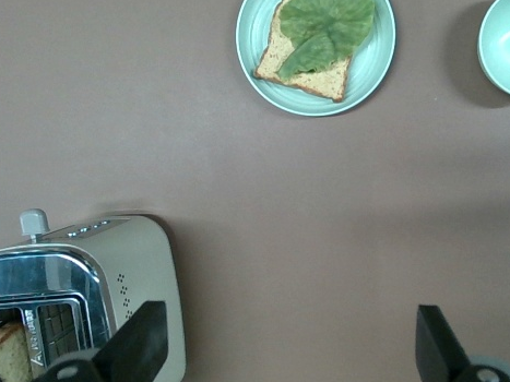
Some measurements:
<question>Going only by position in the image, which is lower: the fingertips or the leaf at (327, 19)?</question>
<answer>The fingertips</answer>
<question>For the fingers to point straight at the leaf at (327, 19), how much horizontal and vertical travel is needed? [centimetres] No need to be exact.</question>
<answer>Right 2 centimetres, up 22 centimetres</answer>
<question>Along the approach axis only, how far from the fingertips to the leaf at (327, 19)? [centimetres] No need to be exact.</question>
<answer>About 38 centimetres</answer>
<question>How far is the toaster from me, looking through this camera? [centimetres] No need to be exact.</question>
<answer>About 41 centimetres</answer>
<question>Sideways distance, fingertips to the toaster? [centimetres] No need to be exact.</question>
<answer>Left 23 centimetres</answer>
